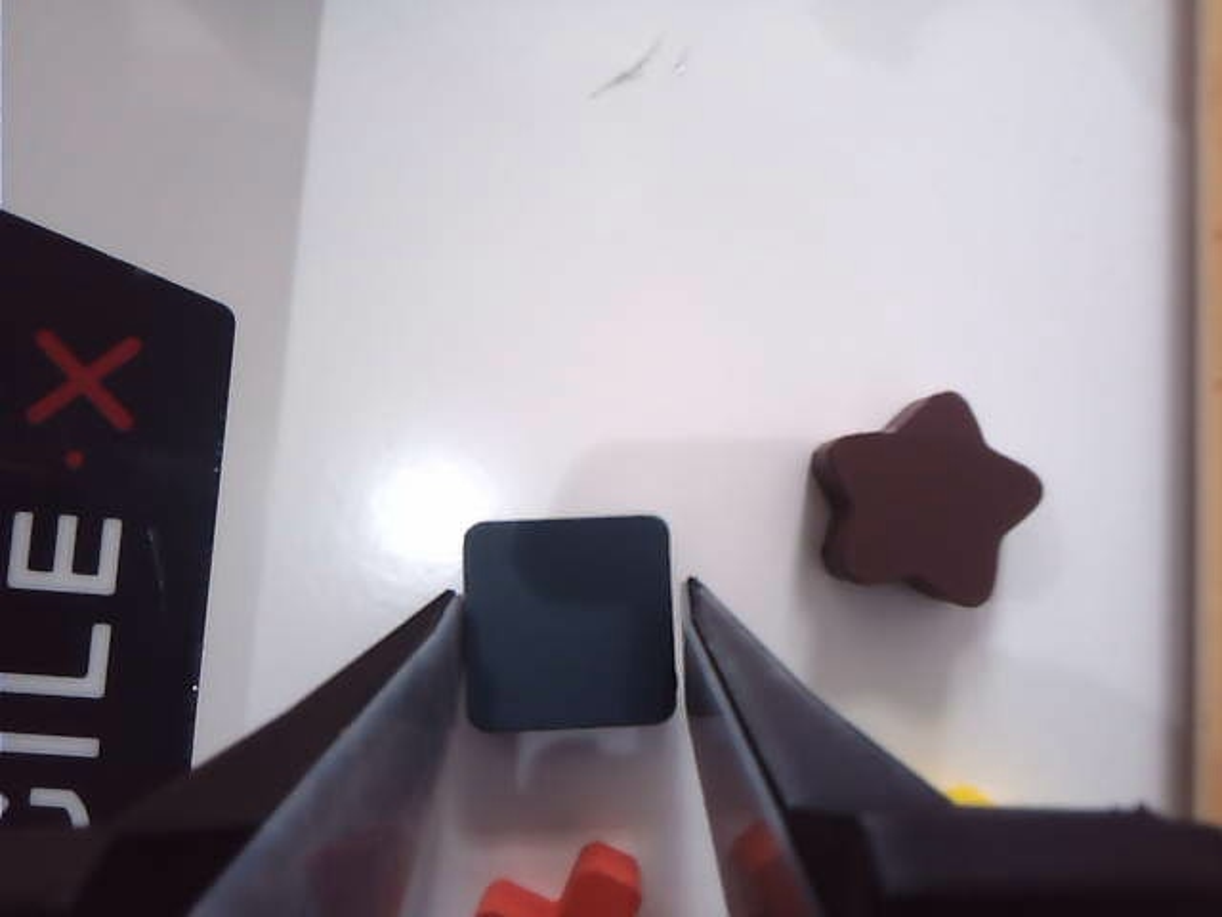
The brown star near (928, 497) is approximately 1.3 in in width.
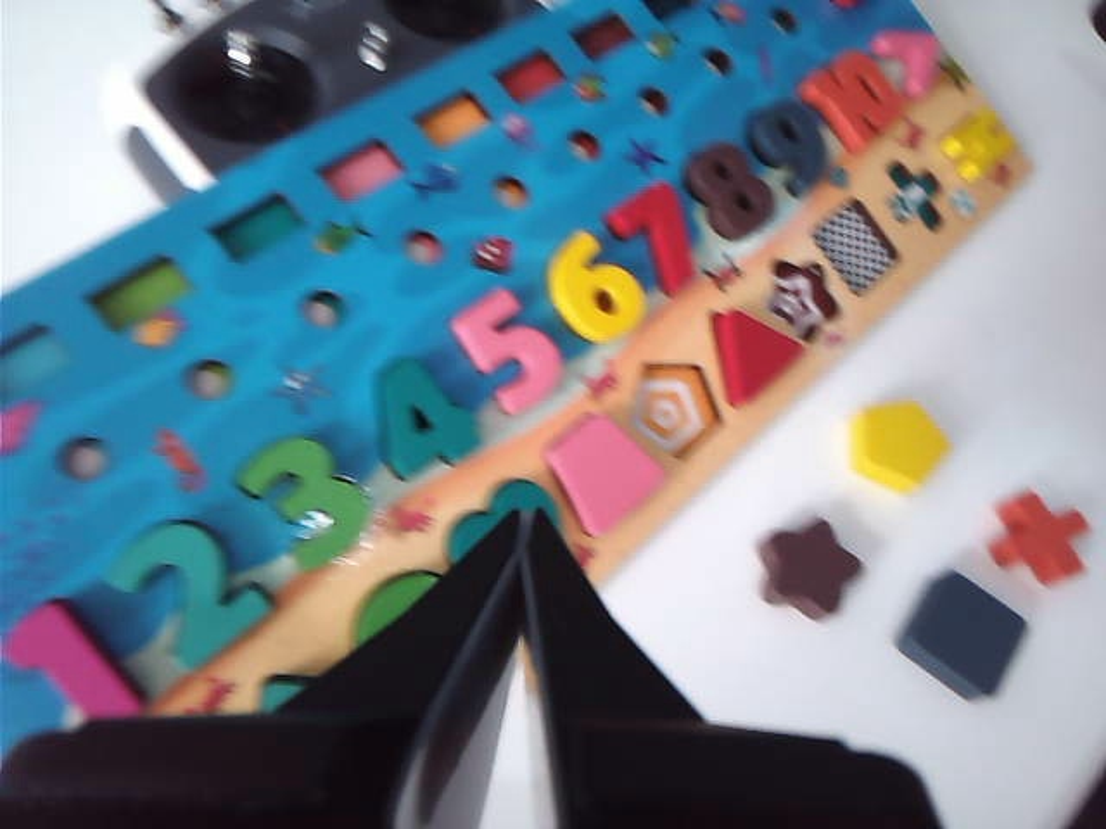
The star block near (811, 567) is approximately 1.2 in in width.
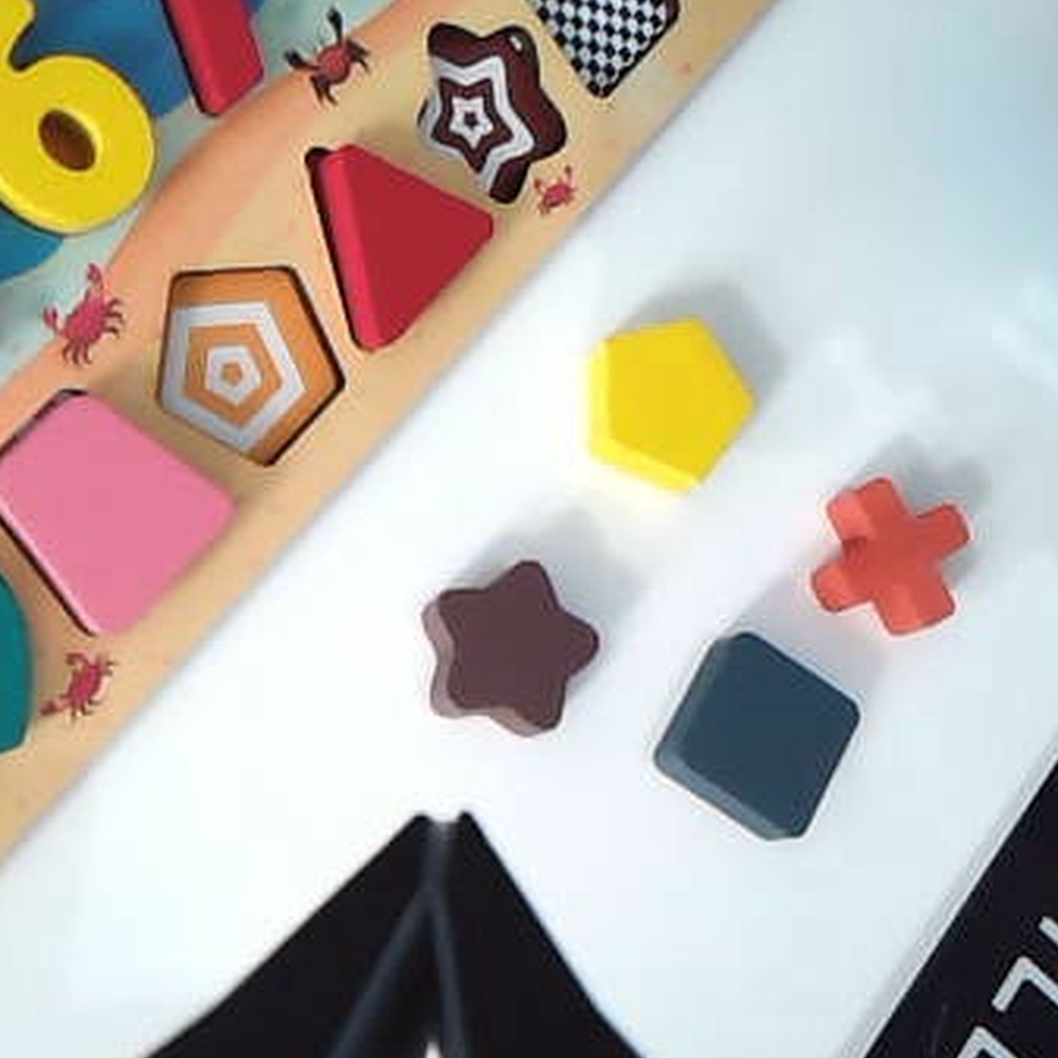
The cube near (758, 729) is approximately 1.4 in in width.
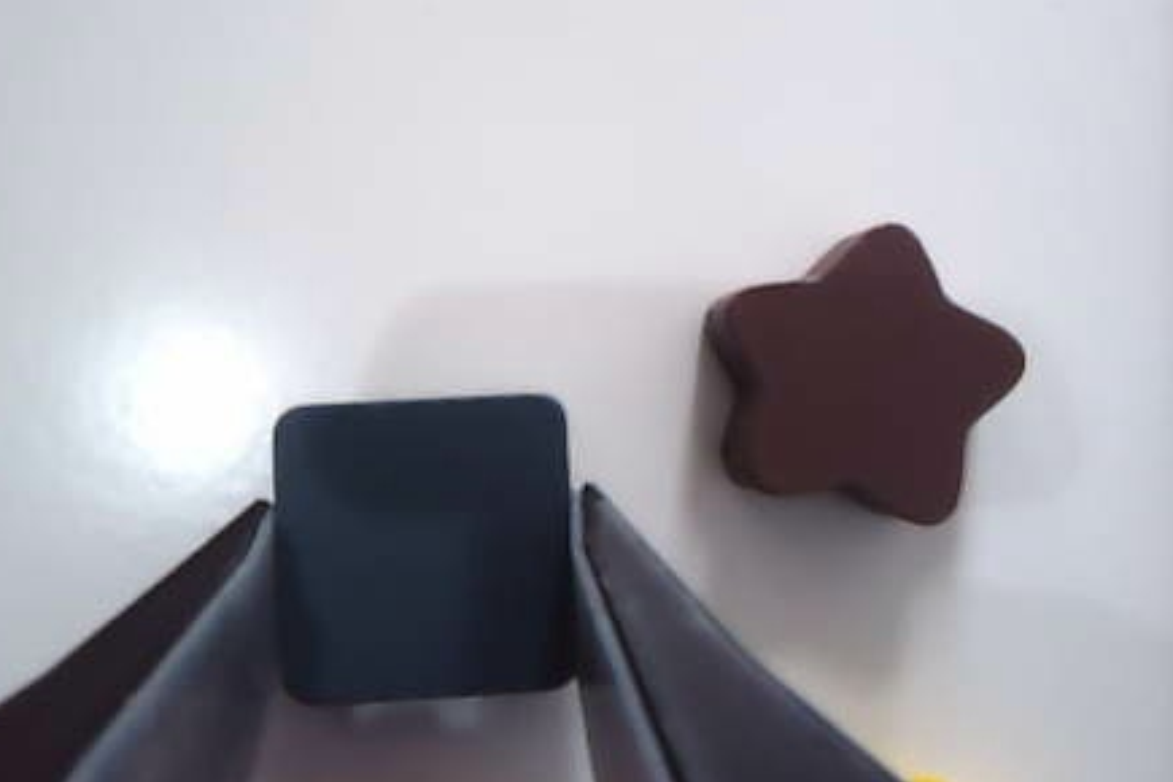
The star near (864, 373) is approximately 1.3 in in width.
